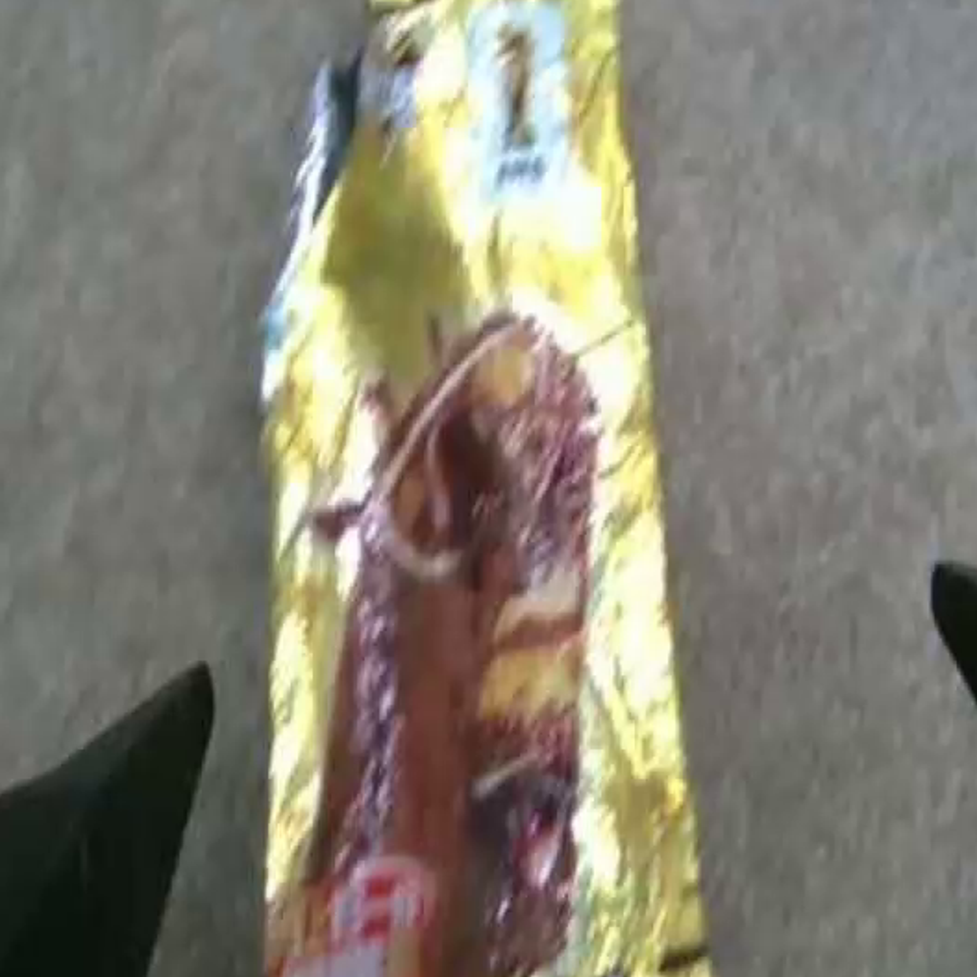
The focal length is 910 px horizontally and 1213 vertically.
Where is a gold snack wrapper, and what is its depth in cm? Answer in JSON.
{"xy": [491, 953], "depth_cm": 12.5}
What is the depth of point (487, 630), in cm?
13.7
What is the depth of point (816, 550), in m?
0.173
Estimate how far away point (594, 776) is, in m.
0.136
